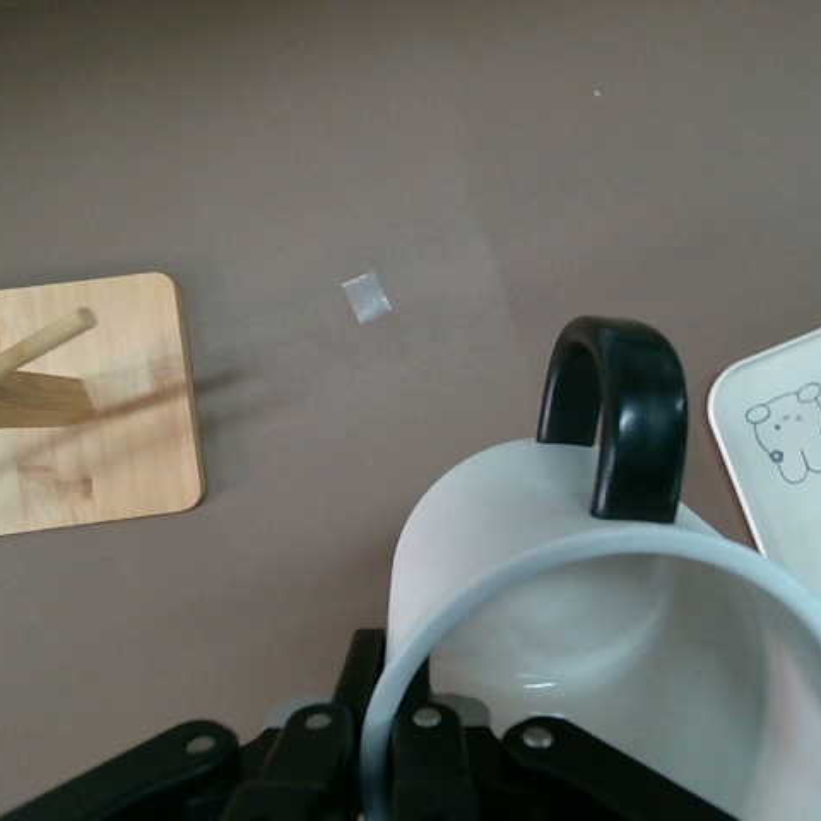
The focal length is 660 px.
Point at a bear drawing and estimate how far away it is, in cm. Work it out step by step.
Location: (791, 423)
Edges: (780, 395), (812, 470)
Apparent size = √((812 − 780)² + (470 − 395)²) = 82 px
Real size ≈ 5.8 cm
Depth = focal length × real size ÷ apparent size = 660 × 5.8 ÷ 82 = 46.7 cm
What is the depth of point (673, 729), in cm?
17.7
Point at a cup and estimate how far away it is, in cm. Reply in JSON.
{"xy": [608, 614], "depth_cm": 20.8}
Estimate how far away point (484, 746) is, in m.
0.116
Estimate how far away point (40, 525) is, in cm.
43.9
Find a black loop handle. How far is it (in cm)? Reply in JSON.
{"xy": [616, 368], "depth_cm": 12.6}
